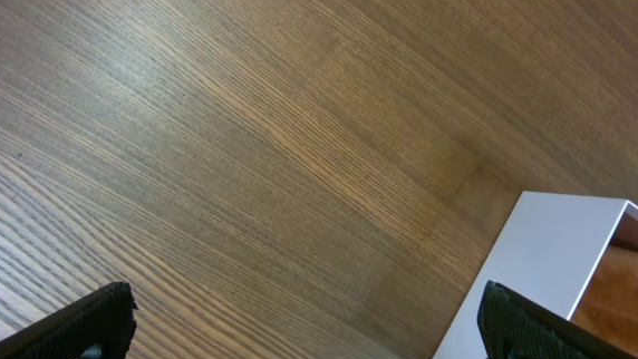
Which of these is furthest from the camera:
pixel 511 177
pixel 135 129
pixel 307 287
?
pixel 511 177

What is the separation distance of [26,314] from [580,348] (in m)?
0.32

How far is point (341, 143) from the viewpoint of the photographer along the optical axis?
29.8 centimetres

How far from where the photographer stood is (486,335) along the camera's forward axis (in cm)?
9.4

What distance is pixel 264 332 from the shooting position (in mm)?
288

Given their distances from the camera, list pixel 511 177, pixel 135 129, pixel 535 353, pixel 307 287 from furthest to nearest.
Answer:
pixel 511 177
pixel 307 287
pixel 135 129
pixel 535 353

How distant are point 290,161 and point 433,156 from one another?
12.5cm

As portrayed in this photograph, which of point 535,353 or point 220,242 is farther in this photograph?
point 220,242

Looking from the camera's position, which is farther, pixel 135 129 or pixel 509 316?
pixel 135 129

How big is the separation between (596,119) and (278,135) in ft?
1.02

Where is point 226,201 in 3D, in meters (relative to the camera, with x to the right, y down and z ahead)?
(-0.071, 0.017, 0.278)

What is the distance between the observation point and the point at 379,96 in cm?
30.5

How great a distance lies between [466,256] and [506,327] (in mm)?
262

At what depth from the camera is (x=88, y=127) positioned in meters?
0.25

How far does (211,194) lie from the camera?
275 mm

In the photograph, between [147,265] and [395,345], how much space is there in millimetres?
213

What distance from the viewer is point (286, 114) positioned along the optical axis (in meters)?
0.29

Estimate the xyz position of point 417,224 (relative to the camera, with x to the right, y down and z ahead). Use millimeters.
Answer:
(85, 39, 316)

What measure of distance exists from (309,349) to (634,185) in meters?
0.36

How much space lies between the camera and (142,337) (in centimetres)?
26.7

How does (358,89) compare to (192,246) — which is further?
(358,89)

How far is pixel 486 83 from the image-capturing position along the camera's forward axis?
328mm

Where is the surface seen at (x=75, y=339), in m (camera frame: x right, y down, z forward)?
(-0.049, 0.032, 0.071)
